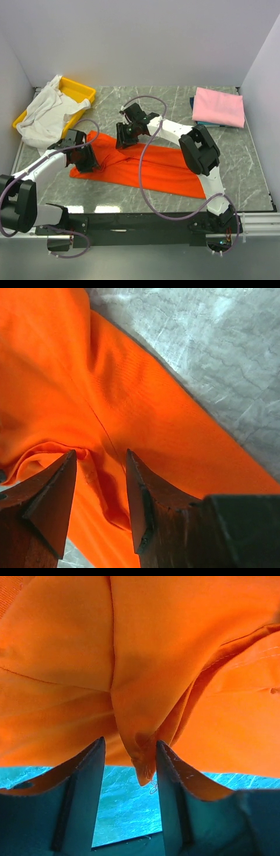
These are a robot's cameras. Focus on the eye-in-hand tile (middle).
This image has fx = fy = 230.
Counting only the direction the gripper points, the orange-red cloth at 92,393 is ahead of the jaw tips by 2.1 cm.
